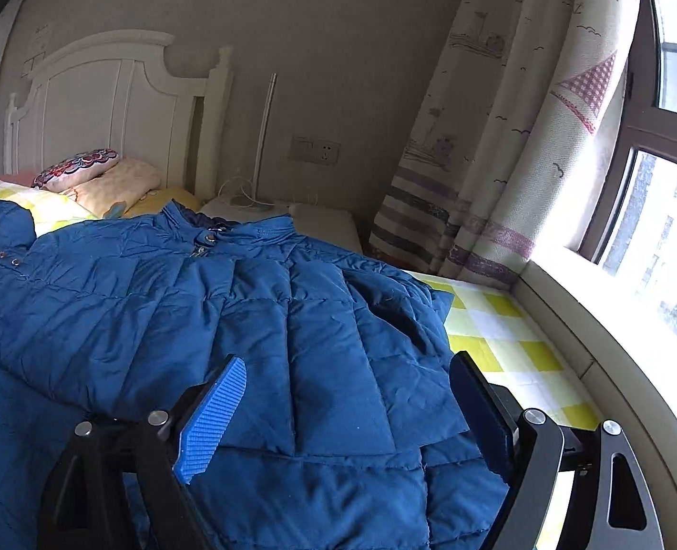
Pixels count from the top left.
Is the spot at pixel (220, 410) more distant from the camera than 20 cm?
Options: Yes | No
No
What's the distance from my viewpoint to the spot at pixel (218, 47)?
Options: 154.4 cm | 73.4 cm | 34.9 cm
73.4 cm
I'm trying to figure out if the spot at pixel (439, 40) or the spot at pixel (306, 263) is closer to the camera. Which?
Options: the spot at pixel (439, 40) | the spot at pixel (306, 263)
the spot at pixel (306, 263)
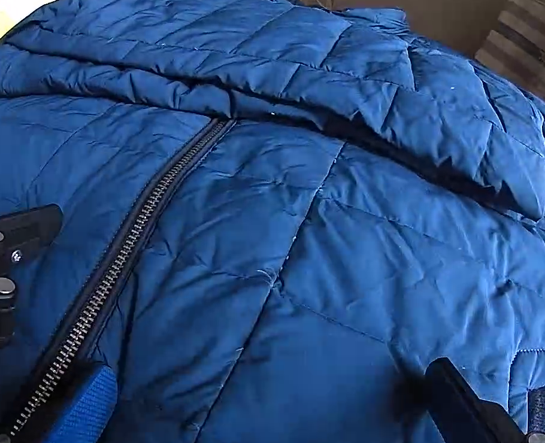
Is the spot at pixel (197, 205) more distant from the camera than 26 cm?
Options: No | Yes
No
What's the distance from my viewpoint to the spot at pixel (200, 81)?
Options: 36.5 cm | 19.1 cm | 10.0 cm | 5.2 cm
19.1 cm
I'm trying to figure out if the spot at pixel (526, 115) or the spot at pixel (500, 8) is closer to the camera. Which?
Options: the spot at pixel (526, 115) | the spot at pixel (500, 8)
the spot at pixel (526, 115)
